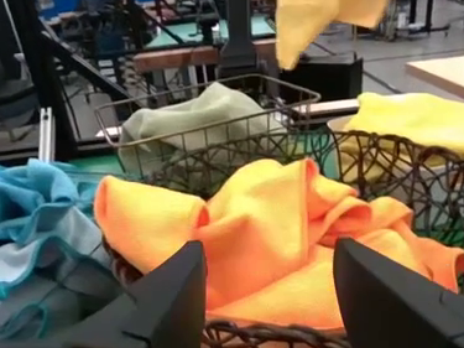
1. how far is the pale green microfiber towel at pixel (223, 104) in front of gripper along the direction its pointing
0.428m more.
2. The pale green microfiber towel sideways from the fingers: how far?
Something like 0.018m to the left.
